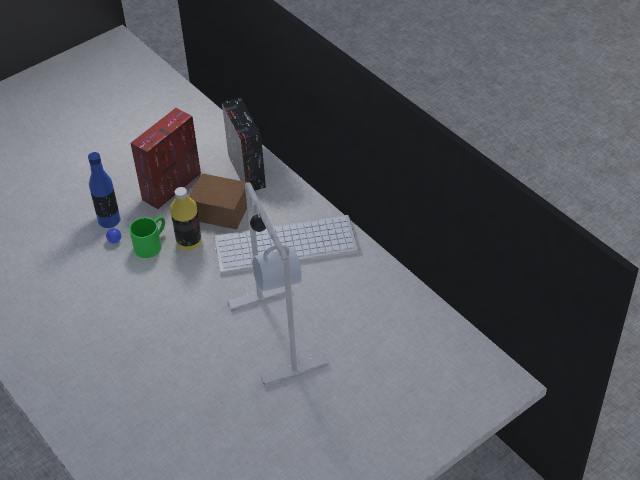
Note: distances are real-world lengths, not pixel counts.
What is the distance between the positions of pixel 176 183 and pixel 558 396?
1.170 meters

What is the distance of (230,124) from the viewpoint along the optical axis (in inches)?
117.26

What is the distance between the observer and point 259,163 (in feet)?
9.796

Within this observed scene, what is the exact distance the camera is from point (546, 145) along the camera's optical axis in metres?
4.258

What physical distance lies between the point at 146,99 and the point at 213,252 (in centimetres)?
66.3

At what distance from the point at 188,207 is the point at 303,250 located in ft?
1.025

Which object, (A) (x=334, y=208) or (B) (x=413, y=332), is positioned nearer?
(B) (x=413, y=332)

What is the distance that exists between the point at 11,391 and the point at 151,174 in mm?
665

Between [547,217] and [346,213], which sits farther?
[346,213]

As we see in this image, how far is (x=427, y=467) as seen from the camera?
245.0 cm

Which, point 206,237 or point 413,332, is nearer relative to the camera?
point 413,332

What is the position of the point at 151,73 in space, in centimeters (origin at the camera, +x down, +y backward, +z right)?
(-50.5, -341.0, -51.1)

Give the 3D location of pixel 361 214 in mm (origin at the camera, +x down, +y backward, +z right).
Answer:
(-77, -3394, 125)

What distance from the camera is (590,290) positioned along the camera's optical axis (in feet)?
8.681

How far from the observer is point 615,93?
4.451 meters

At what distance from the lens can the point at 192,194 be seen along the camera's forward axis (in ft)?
9.650

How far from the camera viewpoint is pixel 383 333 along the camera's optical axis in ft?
8.874
